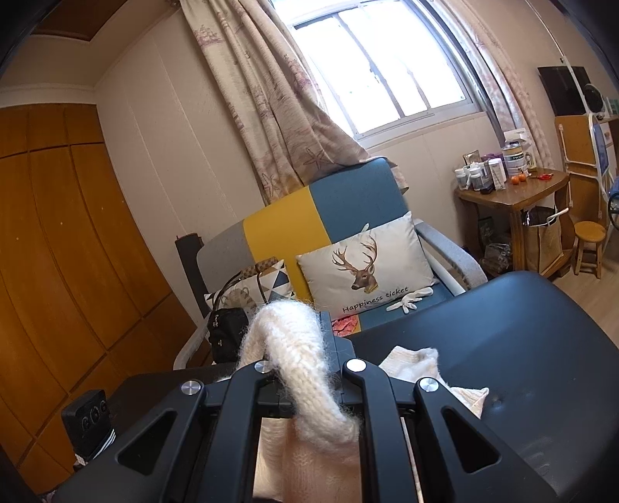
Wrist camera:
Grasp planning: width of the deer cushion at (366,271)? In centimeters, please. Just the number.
29.8

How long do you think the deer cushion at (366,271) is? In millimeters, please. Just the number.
490

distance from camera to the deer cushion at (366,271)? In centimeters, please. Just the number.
88.7

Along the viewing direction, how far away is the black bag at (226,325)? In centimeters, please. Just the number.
96.8

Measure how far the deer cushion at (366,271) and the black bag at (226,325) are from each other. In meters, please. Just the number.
0.629

